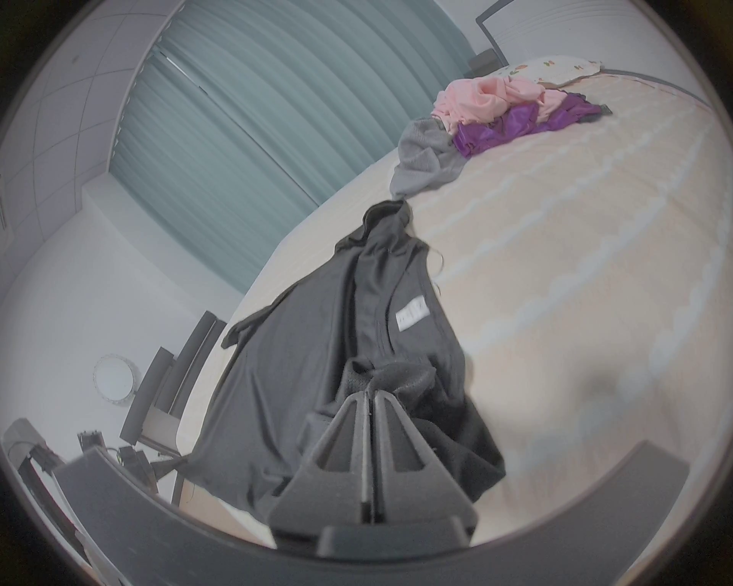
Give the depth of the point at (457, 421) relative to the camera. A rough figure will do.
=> It's about 9 centimeters away.
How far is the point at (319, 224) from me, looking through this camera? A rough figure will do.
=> Close to 77 centimeters.
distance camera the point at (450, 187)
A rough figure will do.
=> The depth is 27 centimeters.
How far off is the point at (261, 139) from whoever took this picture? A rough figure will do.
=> Its depth is about 118 centimeters.
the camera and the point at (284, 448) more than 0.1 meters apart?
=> Yes.
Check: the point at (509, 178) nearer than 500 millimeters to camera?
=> Yes.
